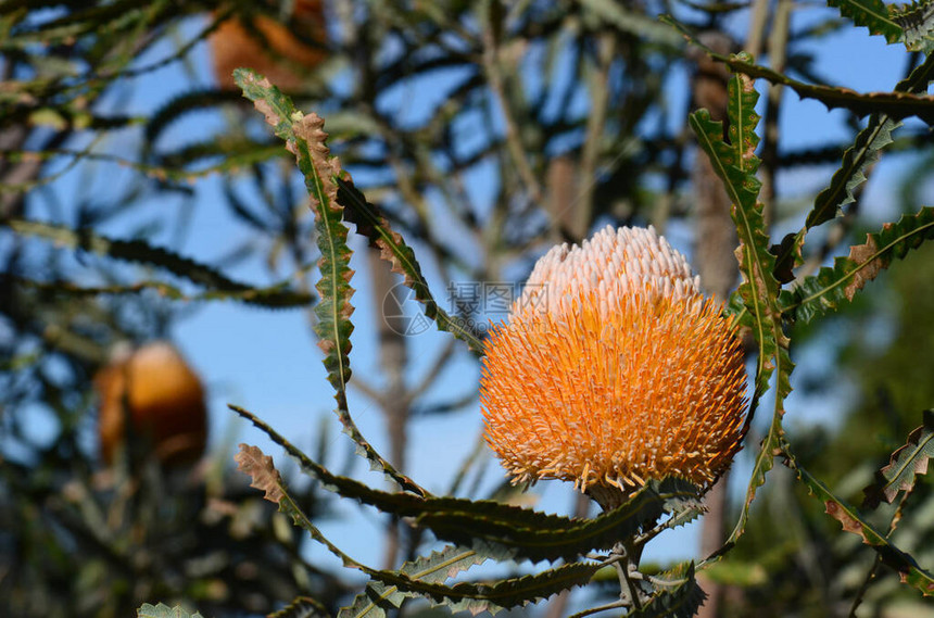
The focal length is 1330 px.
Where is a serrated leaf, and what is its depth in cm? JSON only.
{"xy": [754, 263], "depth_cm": 46.2}
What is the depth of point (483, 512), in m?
0.425
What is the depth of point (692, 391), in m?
0.476
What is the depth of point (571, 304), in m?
0.491
